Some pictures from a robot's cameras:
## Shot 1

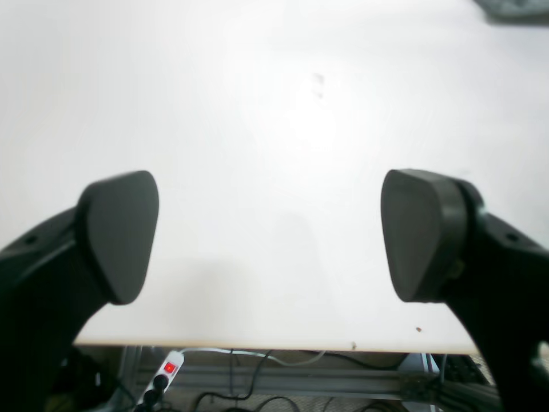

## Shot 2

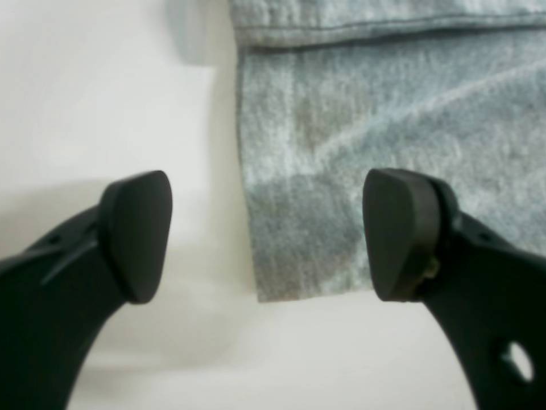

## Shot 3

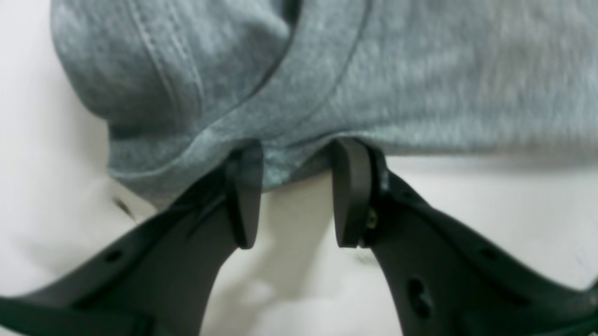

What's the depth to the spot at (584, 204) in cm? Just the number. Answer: 11.8
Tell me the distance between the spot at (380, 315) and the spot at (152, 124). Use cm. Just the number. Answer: 14.0
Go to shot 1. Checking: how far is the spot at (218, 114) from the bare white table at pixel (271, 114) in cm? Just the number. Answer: 4.6
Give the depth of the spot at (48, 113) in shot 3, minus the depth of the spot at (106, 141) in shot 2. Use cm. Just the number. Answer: -4.4
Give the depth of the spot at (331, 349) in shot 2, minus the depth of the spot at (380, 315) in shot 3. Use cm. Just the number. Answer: 2.2
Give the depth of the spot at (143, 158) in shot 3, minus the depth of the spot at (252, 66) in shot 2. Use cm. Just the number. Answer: -3.6
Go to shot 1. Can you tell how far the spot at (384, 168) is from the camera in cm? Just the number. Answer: 20.2
